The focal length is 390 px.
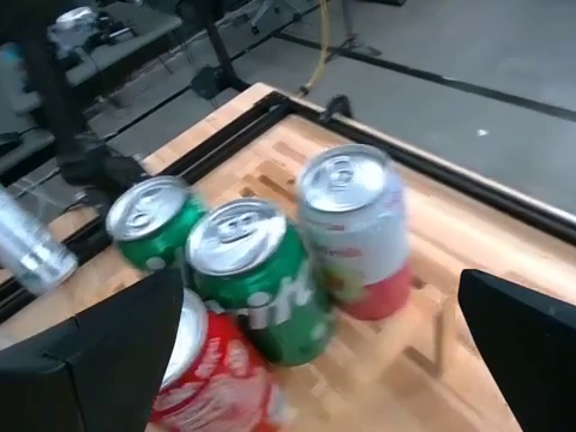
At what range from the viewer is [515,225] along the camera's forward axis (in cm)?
49.5

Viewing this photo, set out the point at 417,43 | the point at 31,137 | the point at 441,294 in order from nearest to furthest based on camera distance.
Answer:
the point at 441,294 < the point at 31,137 < the point at 417,43

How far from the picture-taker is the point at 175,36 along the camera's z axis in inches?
40.57

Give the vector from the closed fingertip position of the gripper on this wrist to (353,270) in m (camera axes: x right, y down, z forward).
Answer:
(0.027, 0.014, 0.122)

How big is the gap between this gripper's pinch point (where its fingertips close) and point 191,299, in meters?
0.108

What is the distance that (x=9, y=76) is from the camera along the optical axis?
1.055 meters

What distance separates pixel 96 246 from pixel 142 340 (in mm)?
693

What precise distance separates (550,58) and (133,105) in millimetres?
2837

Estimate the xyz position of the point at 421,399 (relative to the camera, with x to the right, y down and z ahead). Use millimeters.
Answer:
(138, 189, 396)

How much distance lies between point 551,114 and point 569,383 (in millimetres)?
2135

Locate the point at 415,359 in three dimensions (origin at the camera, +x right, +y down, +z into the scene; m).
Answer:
(0.141, 0.158, 0.424)

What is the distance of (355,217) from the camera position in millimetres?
204

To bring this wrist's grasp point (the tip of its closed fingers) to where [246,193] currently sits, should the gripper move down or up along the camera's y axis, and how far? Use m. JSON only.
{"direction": "up", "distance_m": 0.043}

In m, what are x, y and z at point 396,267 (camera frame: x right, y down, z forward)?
(0.068, 0.032, 0.242)

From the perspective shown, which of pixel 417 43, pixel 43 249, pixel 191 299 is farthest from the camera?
pixel 417 43

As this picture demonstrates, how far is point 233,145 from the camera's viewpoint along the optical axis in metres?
0.784

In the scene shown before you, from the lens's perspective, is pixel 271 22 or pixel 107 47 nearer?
pixel 107 47

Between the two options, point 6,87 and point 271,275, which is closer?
point 271,275

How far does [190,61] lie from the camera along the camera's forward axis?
3.266 metres

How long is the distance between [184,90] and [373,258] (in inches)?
120.93

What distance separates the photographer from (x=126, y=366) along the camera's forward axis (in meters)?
0.075

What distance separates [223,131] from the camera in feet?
2.686

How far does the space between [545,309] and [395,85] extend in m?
2.423

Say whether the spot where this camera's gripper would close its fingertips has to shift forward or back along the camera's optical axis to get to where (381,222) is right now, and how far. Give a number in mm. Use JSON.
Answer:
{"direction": "forward", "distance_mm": 101}

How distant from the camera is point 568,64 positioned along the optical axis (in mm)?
1982

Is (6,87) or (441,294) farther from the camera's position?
(6,87)

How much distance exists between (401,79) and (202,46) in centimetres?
186.4
